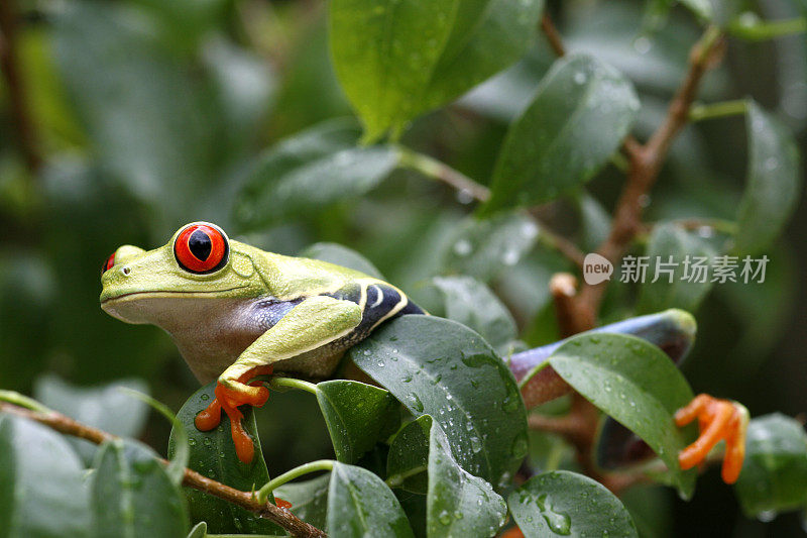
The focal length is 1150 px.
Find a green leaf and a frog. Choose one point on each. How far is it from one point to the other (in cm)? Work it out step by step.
Green leaf: at (452, 389), depth ≈ 11.6 cm
Frog: at (312, 327), depth ≈ 11.5 cm
Offset in the image plane ≈ 1.5 cm
Depth offset = 11.6 - 11.5 = 0.1 cm
Total distance = √(offset in the image plane² + depth offset²) = √(1.5² + 0.1²) = 1.5 cm
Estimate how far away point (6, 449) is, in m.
0.095
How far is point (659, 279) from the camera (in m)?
0.155
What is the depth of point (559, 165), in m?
0.150
